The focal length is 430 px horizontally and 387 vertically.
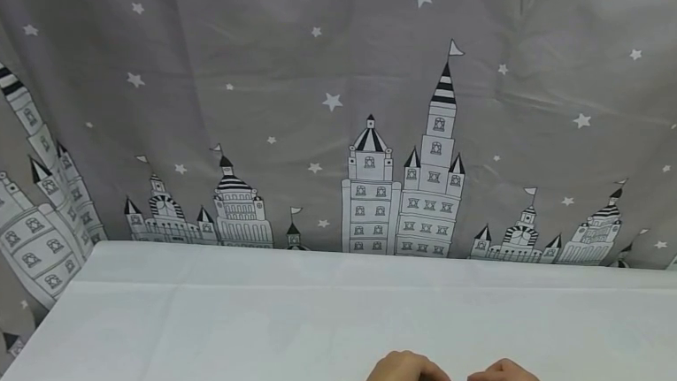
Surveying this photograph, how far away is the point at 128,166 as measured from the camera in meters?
0.686

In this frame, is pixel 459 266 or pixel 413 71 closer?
pixel 413 71

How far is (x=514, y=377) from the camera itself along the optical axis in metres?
0.432

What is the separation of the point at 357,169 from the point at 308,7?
0.245 metres

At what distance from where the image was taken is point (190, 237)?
75.3 cm

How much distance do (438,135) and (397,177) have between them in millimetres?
96

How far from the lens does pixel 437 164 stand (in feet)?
2.098

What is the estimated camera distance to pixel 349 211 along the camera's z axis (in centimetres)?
70.3

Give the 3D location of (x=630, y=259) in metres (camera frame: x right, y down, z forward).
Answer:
(0.511, 0.132, 0.687)

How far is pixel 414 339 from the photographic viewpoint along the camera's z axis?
547mm

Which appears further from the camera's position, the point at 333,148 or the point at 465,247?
the point at 465,247

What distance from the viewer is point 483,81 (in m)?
0.565

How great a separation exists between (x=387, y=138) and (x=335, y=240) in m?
0.221

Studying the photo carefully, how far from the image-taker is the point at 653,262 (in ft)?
2.210

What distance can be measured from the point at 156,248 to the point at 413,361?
45.8 centimetres

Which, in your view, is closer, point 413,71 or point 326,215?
point 413,71

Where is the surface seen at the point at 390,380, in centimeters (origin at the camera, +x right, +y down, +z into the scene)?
(5.3, 21.9, 42.0)

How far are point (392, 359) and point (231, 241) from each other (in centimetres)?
39.1

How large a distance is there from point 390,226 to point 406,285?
5.20 inches

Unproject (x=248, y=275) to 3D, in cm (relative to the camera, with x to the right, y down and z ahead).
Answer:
(-13.3, 14.2, 65.0)

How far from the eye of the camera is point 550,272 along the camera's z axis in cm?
63.1
